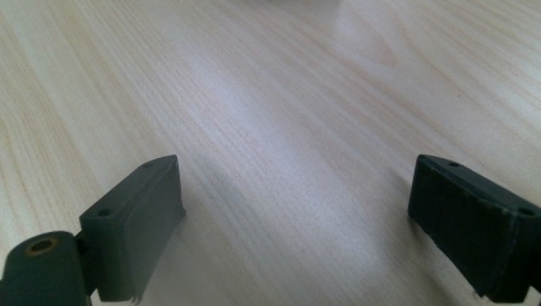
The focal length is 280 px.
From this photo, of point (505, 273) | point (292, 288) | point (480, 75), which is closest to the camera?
point (505, 273)

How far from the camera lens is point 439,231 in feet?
0.252

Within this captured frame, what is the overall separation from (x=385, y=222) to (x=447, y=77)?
0.250ft

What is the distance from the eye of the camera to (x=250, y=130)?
11.5cm

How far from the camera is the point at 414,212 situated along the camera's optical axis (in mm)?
97

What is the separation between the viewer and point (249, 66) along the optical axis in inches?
5.06

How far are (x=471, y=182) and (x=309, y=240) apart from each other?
52mm

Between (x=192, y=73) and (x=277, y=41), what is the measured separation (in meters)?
0.044

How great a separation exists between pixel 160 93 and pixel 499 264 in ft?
0.418

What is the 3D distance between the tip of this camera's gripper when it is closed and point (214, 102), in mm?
44

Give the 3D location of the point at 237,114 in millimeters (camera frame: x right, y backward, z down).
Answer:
(-14, -118, -16)

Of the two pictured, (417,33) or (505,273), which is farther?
(417,33)

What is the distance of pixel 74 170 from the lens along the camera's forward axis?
0.354ft

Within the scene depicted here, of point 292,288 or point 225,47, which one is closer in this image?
point 292,288

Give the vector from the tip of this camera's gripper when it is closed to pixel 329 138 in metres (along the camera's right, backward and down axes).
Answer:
(0.016, -0.001, -0.012)

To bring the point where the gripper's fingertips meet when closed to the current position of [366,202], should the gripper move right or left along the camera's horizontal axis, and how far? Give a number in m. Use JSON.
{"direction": "right", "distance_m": 0.027}

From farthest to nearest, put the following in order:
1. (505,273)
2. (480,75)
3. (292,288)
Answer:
(480,75), (292,288), (505,273)

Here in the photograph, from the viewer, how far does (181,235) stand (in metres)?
0.098

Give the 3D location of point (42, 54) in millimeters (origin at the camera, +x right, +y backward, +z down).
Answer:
(-109, -133, -48)

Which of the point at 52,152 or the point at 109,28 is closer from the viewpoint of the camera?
the point at 52,152

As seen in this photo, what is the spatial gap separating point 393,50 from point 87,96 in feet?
0.469

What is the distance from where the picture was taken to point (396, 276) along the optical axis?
0.093m

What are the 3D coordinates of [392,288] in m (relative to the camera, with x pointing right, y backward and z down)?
(0.041, -0.091, 0.045)

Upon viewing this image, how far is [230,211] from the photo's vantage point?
0.102 m

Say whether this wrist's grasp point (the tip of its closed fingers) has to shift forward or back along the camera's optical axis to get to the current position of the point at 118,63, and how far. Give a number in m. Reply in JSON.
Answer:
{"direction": "forward", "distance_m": 0.018}

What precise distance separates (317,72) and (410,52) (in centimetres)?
4.7

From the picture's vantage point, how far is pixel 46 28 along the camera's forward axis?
0.139 m
